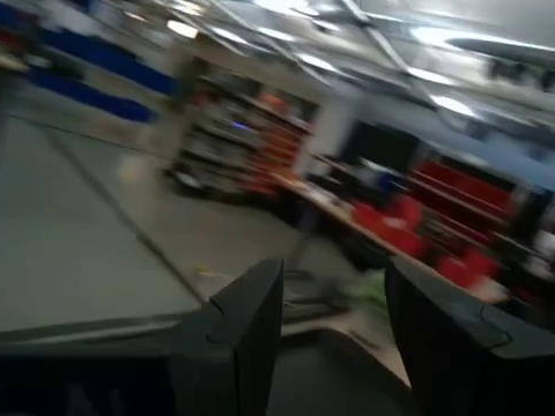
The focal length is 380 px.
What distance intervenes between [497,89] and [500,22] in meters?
0.722

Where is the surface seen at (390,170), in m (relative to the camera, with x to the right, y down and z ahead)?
(1.277, -0.424, 4.152)

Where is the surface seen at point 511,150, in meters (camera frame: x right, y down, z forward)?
(2.524, -0.618, 3.837)

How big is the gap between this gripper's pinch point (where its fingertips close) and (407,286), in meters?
0.025

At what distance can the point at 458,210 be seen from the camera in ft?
11.846

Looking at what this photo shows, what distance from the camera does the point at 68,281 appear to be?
207.2cm

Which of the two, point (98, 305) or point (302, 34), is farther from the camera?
point (302, 34)

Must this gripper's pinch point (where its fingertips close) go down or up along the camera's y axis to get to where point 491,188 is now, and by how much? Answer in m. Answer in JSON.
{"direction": "up", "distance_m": 0.205}

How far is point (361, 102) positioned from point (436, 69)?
3.408ft

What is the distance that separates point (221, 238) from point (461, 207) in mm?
2355

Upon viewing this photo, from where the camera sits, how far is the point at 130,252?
259.3 cm

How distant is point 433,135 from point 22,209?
4.034 m

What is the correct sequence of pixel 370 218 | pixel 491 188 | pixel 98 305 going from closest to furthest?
1. pixel 98 305
2. pixel 370 218
3. pixel 491 188

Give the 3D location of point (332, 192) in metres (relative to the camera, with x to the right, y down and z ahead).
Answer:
(0.484, -0.136, 3.254)

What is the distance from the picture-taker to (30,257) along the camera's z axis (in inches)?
84.14

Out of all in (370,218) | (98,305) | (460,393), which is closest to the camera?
(460,393)

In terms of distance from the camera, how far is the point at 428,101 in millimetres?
4382

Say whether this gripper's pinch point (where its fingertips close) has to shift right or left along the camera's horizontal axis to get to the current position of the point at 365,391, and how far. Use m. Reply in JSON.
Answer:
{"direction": "right", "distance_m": 0.110}

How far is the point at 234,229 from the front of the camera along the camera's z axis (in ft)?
12.419

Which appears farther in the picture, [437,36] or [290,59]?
[290,59]

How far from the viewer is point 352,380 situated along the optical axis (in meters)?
0.540

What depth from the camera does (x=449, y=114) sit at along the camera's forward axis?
4261mm

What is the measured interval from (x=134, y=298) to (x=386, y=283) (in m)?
2.263

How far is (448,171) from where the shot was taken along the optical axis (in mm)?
3747

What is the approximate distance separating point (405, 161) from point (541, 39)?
1.637 m

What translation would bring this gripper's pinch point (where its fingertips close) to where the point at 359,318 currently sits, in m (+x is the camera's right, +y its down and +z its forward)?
(0.134, 0.186, 0.577)

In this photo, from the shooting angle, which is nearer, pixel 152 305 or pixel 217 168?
pixel 152 305
